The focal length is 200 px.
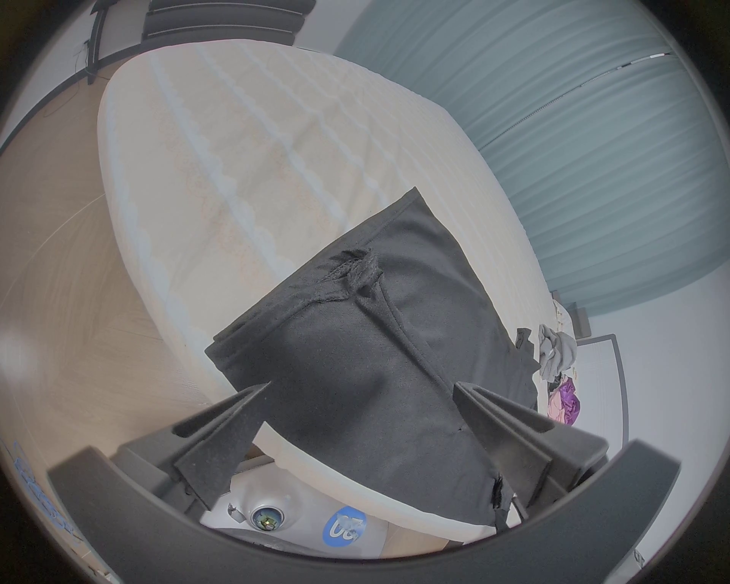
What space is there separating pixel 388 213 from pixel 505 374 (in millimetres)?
335

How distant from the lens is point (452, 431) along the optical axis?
0.586ft

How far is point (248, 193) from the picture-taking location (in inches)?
5.25

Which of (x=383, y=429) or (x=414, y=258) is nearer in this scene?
(x=383, y=429)

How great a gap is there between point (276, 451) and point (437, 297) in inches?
8.41

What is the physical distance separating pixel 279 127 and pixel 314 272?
0.558 ft

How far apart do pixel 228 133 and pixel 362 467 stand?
30.9 centimetres

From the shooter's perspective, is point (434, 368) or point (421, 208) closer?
point (434, 368)

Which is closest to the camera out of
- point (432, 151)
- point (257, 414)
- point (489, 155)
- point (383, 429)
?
point (257, 414)

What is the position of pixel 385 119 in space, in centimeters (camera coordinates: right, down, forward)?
(4.2, -34.0, 30.9)

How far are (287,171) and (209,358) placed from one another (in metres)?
0.165

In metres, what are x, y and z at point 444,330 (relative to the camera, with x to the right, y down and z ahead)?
(0.092, 0.043, 0.214)

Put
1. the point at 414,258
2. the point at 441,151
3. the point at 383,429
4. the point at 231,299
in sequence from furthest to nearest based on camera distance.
the point at 441,151, the point at 414,258, the point at 383,429, the point at 231,299

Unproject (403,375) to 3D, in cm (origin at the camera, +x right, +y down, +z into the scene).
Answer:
(3.5, 7.3, 16.3)

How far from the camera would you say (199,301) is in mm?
103

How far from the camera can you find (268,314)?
0.121 m

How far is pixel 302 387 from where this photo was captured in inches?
4.57

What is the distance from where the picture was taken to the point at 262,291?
0.414 feet

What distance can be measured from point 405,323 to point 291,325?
0.102 meters

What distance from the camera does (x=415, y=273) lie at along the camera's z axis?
20.9 cm

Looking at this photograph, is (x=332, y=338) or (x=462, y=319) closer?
(x=332, y=338)

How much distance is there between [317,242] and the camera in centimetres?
15.9

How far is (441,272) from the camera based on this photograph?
0.240m
